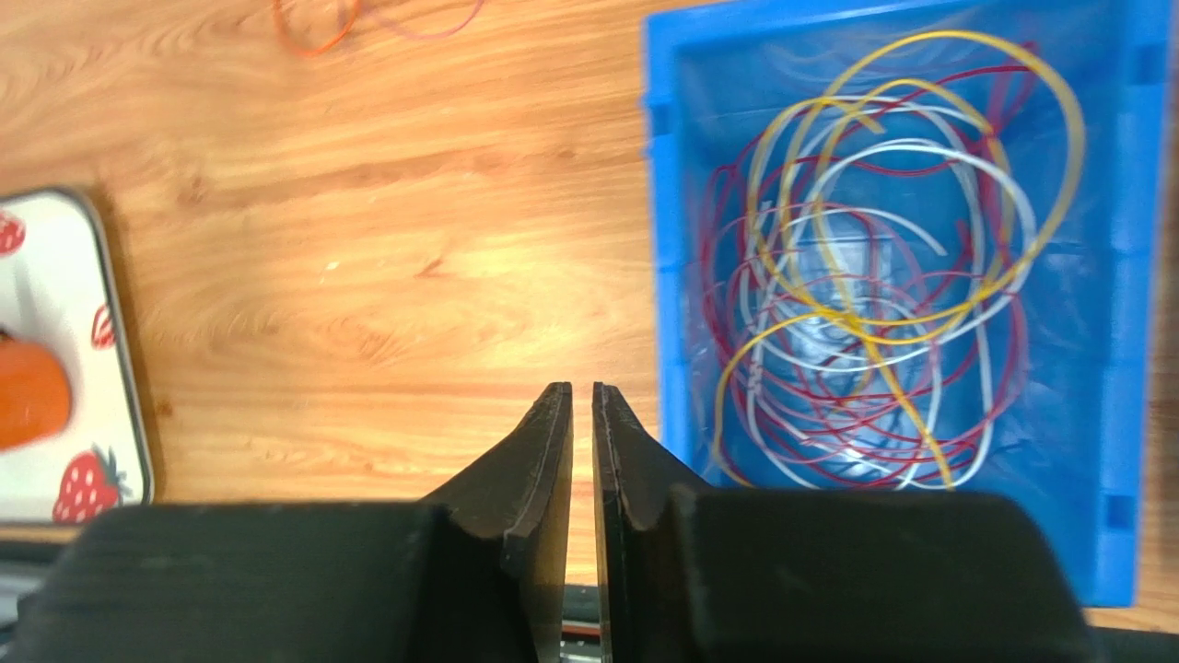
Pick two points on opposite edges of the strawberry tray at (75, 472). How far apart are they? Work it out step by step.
Real span ~ 26.9 cm
Edge pixels: (76, 193), (76, 524)
Span in the image = 524 - 193 = 331 px
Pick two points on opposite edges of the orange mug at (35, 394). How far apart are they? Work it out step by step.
Real span ~ 7.5 cm
Edge pixels: (35, 343), (35, 438)
Span in the image = 438 - 343 = 95 px
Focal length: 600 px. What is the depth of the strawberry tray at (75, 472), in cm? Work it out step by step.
Depth = focal length * real span / span in the image = 600 * 26.9 / 331 = 48.8 cm
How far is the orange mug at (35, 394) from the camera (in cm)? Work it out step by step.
Depth = focal length * real span / span in the image = 600 * 7.5 / 95 = 47.4 cm
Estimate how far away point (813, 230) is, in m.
0.296
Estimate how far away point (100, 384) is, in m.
0.467
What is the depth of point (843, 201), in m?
0.291
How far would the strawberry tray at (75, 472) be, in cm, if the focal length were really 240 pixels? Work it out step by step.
Depth = focal length * real span / span in the image = 240 * 26.9 / 331 = 19.5 cm
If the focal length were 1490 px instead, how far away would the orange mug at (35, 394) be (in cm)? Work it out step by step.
Depth = focal length * real span / span in the image = 1490 * 7.5 / 95 = 117.6 cm
